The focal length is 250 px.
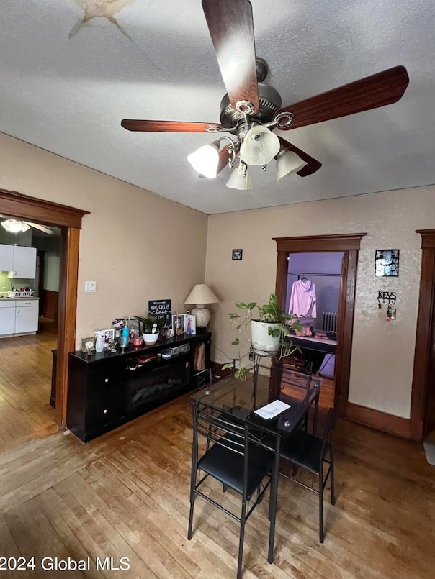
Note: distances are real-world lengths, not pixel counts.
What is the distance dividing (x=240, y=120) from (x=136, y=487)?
7.75ft

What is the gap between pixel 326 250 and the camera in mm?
2979

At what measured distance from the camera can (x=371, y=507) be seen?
5.83ft

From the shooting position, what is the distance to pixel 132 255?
9.48 ft

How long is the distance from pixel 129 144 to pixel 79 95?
532 mm

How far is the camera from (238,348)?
363 centimetres

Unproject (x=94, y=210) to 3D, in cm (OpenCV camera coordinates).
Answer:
(-123, -80, 250)

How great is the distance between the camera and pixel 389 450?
2.41m

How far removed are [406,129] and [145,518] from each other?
2.91 m

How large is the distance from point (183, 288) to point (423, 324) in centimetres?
274

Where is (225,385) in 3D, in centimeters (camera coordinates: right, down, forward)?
(6, 77, 203)

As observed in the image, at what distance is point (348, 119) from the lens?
1.47 meters

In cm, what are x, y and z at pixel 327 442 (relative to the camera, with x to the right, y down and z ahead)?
(68, 95, 160)

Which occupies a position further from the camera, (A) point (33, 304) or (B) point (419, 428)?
(A) point (33, 304)

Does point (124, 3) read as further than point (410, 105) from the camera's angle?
No

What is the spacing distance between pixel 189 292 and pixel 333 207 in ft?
7.08

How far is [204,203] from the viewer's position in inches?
131

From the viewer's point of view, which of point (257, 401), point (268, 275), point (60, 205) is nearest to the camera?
point (257, 401)

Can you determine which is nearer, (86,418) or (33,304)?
(86,418)

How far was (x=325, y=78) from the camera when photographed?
1.20 meters

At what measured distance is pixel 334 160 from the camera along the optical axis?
201 centimetres

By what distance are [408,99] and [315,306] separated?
12.9 feet

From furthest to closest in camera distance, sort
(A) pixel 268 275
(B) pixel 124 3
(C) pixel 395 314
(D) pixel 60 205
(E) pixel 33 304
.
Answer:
(E) pixel 33 304 > (A) pixel 268 275 > (C) pixel 395 314 > (D) pixel 60 205 > (B) pixel 124 3
